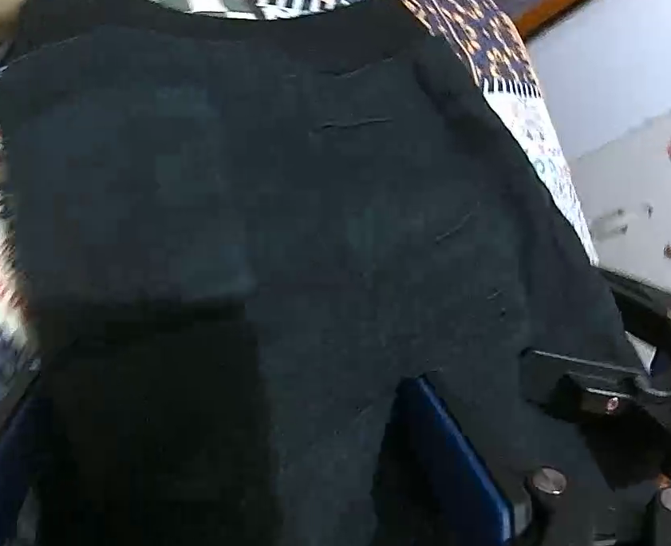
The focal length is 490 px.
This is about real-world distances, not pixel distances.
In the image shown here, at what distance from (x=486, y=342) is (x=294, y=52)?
11.2 centimetres

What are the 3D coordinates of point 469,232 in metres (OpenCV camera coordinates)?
(0.048, -0.014, 0.168)

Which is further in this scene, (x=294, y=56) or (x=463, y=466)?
(x=294, y=56)

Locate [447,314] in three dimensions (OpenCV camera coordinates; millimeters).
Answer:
(35, 13, 149)

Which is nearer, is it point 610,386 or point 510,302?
point 610,386

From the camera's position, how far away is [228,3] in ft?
0.63

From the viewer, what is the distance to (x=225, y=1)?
191 mm

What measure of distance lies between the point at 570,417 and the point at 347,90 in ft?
0.46

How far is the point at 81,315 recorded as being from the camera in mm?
85

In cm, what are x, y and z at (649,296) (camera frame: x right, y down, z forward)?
(16.7, 1.4, 21.9)

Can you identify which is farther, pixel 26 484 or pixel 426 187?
pixel 426 187

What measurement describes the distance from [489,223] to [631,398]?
0.275 ft

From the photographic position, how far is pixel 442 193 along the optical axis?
0.17 metres

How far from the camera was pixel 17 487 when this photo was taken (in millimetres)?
73

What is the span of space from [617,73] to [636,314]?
123.7 cm

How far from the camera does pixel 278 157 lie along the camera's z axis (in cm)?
12.3

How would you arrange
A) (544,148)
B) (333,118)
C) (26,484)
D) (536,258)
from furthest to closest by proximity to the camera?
(544,148) > (536,258) > (333,118) > (26,484)

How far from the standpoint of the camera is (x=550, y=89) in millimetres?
1283

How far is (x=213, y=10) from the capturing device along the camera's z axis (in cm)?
18.5

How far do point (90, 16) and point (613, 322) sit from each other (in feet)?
0.70

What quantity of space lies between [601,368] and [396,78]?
0.13 meters

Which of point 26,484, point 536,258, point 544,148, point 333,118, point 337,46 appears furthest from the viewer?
point 544,148

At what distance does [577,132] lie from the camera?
1268mm
